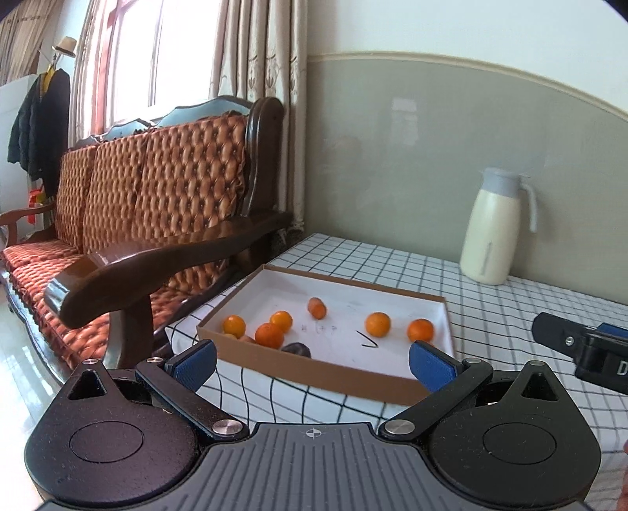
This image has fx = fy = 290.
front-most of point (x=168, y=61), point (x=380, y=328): point (x=380, y=328)
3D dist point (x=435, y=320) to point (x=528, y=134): 58 cm
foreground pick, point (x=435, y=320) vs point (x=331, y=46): point (x=435, y=320)
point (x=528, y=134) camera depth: 55 cm
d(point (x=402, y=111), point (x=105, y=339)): 90 cm
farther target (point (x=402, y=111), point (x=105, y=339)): point (x=402, y=111)
